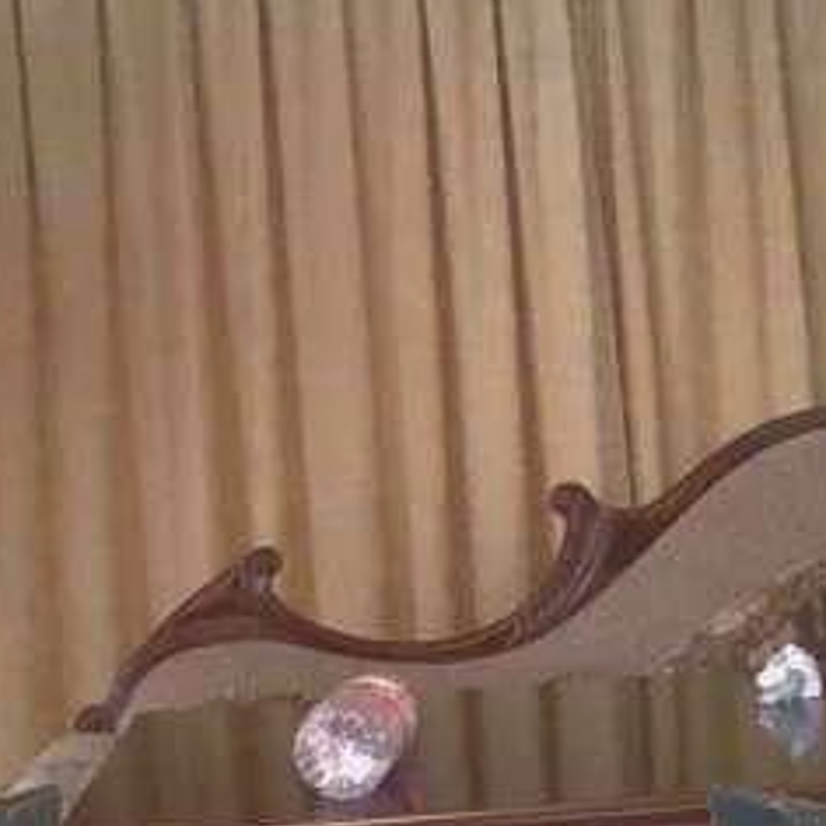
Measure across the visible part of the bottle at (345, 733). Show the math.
Real size ≈ 7.5 cm
Edges: (305, 711), (400, 764)
Apparent size = √((400 - 305)² + (764 - 711)²) = 109 px
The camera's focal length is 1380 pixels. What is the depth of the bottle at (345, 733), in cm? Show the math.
Distance = focal length × real size / apparent size = 1380 × 7.5 / 109 = 95.0 cm
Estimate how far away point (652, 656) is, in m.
2.35
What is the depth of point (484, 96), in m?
2.96
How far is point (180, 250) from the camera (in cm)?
295.5
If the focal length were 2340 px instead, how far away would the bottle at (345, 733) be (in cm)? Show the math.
Distance = focal length × real size / apparent size = 2340 × 7.5 / 109 = 161.0 cm
